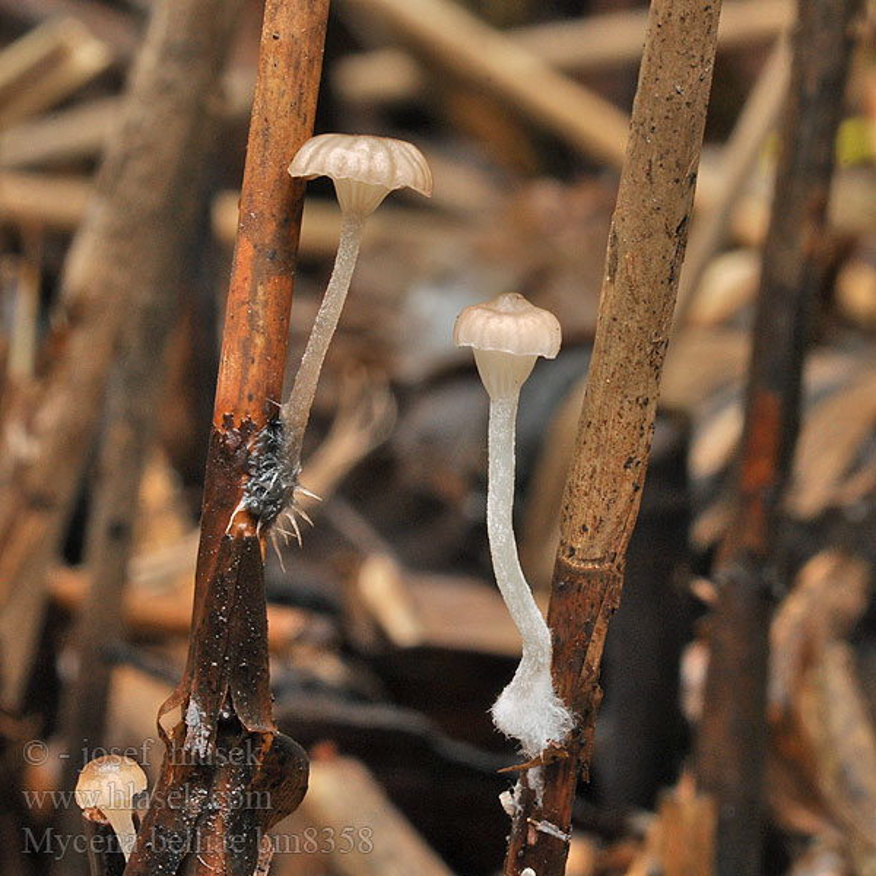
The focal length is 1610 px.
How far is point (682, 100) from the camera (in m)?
0.068
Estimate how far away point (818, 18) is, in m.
0.088
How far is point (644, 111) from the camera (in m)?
0.068
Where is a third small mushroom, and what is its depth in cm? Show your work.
Pixel: (502, 381)
Endpoints: (498, 298), (533, 754)
Size in pixels = √((533 − 498)² + (754 − 298)²) = 457 px
True size ≈ 2.0 cm
Depth = focal length × true size ÷ size in pixels = 1610 × 2.0 ÷ 457 = 7.0 cm
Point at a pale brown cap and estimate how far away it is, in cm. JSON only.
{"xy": [362, 168], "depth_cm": 6.6}
